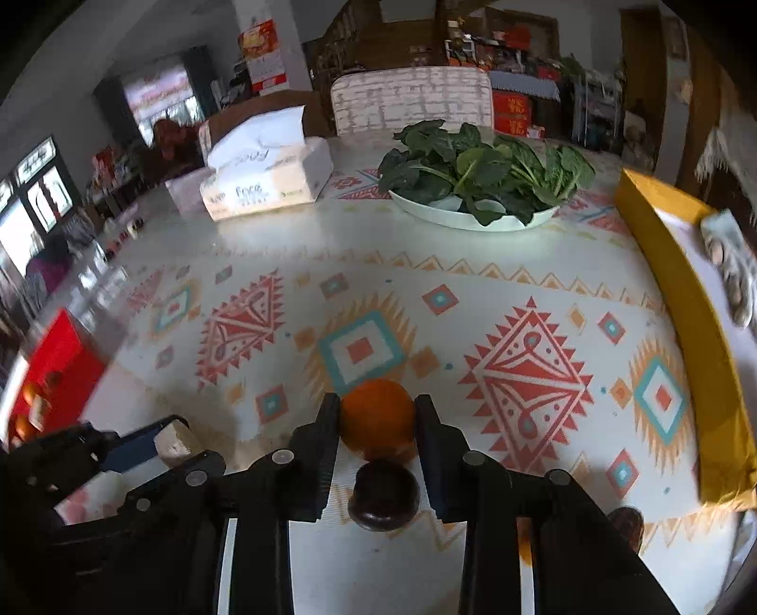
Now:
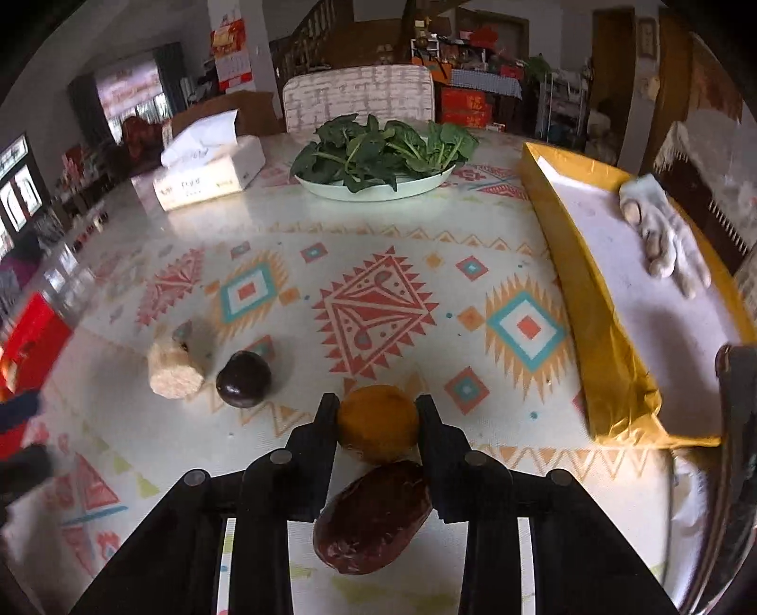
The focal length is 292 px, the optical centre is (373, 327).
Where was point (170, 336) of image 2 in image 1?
[253, 405]
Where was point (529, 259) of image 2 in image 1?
[653, 315]
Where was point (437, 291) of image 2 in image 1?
[588, 359]
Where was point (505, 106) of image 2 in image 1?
[543, 109]
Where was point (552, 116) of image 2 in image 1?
[589, 119]
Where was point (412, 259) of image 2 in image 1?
[555, 315]
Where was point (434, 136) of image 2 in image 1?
[551, 160]
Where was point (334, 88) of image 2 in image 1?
[387, 89]
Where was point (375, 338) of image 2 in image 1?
[540, 423]
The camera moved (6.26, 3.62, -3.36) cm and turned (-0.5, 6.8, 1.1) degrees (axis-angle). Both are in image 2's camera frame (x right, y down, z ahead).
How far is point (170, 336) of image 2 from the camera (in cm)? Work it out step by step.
Same point in image 1: (253, 405)
Lens distortion: too large to triangulate
Estimated depth ≈ 17.0 cm
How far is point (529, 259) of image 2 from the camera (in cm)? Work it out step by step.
Same point in image 1: (653, 315)
Lens distortion: too large to triangulate
Estimated depth ≈ 18.5 cm
